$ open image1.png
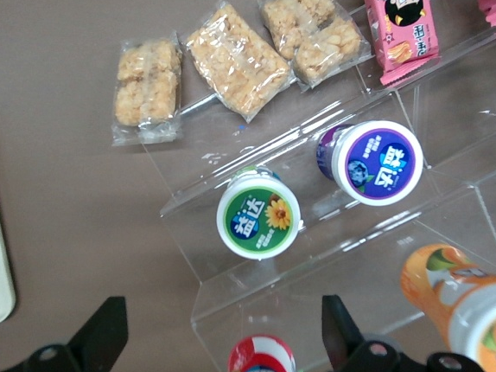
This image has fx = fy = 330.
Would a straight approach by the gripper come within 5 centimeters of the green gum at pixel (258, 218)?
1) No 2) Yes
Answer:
2
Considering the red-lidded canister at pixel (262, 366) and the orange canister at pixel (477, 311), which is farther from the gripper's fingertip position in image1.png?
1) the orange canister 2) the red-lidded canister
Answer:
1
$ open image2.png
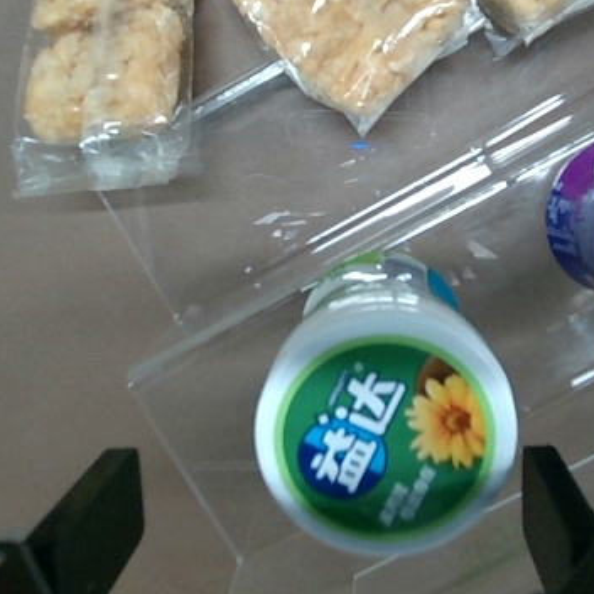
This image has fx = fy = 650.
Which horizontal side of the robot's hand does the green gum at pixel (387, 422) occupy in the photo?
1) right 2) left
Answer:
1
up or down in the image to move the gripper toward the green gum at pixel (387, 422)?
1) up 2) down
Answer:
1
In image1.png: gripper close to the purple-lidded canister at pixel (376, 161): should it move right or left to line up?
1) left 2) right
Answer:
2
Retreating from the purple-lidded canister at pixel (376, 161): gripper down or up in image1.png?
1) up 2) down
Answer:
2
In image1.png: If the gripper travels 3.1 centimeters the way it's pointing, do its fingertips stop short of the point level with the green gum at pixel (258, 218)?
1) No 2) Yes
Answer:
2
